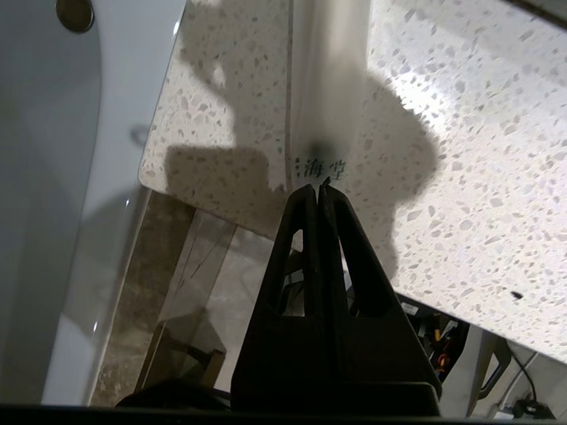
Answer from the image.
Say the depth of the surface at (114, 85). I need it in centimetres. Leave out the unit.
41.9
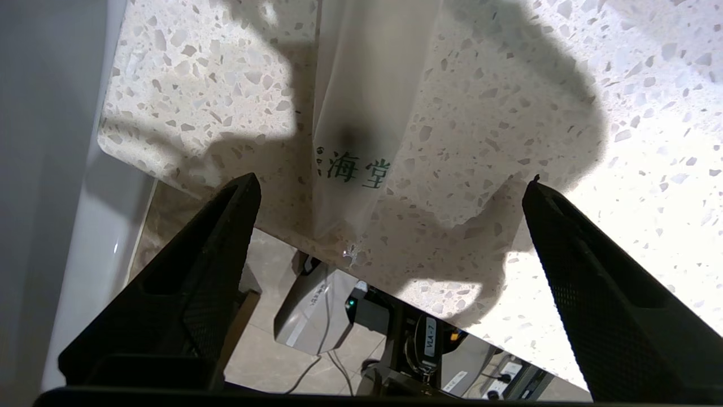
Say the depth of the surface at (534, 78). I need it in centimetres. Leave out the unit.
11.7
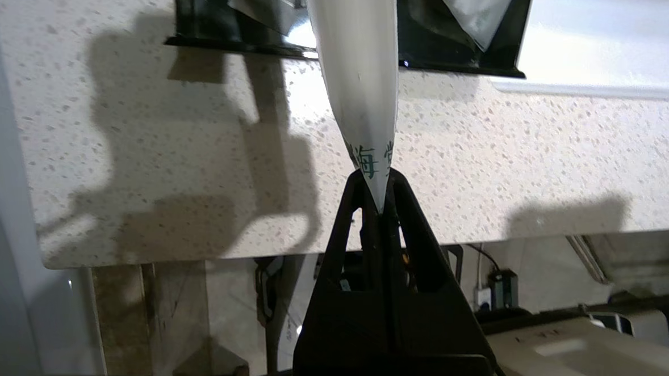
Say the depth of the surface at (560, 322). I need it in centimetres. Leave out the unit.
41.9
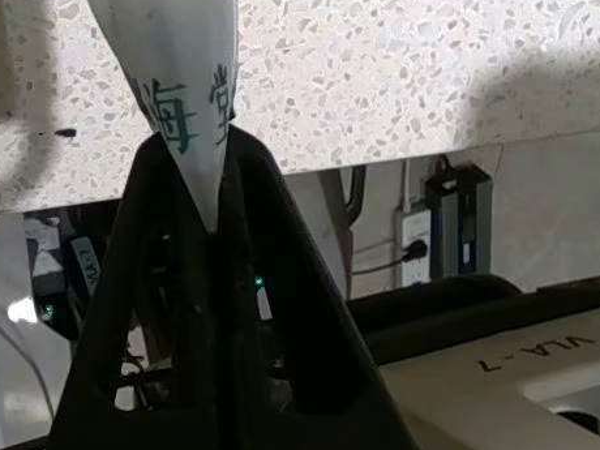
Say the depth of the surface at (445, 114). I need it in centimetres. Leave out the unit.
30.8
